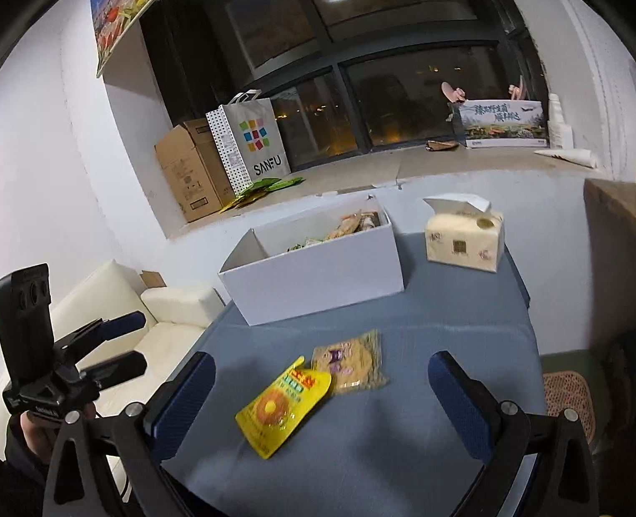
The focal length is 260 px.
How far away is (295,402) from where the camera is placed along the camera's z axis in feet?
0.83

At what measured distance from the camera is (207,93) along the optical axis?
3.553 ft

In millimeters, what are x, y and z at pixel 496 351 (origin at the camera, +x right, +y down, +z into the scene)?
(212, 104, 234)

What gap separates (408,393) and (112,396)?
3.791 feet

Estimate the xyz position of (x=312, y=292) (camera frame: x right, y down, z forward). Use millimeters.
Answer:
(-8, 53, 398)

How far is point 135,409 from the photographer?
58 mm

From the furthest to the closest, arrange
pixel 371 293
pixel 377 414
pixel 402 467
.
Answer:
pixel 371 293 → pixel 377 414 → pixel 402 467

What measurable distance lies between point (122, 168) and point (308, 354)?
3.501ft

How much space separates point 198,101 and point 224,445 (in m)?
1.43

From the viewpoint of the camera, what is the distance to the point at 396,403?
0.23 m

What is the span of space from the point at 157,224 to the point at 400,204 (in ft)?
2.97

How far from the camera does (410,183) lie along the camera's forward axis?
49.9cm

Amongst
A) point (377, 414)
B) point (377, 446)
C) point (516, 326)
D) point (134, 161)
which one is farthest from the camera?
point (134, 161)

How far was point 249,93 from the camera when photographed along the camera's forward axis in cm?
82.5

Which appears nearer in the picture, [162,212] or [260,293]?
[260,293]

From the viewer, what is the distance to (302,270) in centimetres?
37.8

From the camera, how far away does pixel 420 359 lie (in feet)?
0.89

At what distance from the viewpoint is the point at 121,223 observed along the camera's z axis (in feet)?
3.34

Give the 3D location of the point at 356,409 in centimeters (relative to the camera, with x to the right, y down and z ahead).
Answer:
(4.3, 16.3, 24.2)

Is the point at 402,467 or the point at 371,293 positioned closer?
the point at 402,467

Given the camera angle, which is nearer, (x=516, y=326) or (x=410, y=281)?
(x=516, y=326)

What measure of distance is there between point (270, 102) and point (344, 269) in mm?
994

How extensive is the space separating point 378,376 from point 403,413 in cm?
5.4
